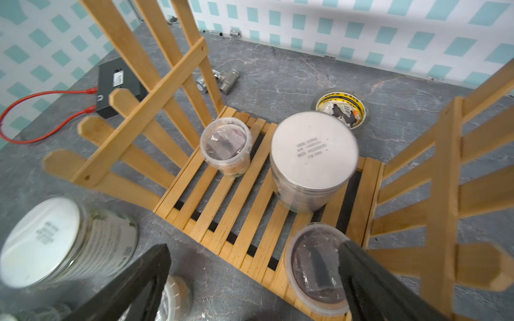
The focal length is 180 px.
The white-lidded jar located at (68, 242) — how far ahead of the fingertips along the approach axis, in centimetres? 6.7 cm
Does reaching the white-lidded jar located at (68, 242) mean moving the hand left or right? left
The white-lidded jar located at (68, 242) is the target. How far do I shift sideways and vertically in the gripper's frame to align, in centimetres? 19.6 cm left, then 7.4 cm down
